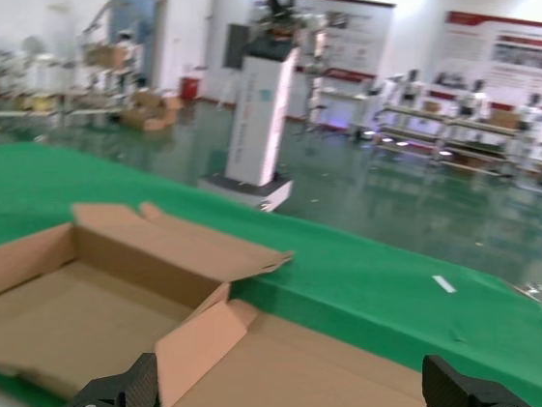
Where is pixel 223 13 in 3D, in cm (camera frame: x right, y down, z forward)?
(-85.8, -344.2, 681.2)

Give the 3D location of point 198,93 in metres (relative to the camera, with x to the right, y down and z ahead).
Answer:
(-1.393, -2.112, 7.236)

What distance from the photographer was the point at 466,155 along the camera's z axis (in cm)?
571.3

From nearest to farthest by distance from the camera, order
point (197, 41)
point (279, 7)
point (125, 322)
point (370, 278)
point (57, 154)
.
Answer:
1. point (125, 322)
2. point (370, 278)
3. point (57, 154)
4. point (279, 7)
5. point (197, 41)

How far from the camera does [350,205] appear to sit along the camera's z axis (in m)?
3.464

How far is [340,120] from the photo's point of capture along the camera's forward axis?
20.999ft

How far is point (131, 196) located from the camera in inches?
30.41

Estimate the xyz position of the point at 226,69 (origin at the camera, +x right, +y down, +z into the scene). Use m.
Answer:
(-0.831, -2.502, 7.041)

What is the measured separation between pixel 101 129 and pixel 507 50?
5838mm

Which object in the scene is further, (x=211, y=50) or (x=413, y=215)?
(x=211, y=50)

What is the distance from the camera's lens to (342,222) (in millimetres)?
3065

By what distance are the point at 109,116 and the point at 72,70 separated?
74.7cm

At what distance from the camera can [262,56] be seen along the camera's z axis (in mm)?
2373

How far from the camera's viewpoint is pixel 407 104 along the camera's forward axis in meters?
6.000

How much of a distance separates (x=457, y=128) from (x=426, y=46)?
4.597 ft

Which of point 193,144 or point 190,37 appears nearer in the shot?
point 193,144

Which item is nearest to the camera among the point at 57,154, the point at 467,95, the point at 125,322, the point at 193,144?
the point at 125,322

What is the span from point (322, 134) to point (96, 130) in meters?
3.470

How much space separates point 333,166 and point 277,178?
6.178 ft

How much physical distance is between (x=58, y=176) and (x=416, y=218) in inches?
126.30

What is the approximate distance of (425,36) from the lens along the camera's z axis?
5958 millimetres

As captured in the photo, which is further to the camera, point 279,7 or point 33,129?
point 33,129

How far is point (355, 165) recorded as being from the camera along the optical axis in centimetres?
487.2
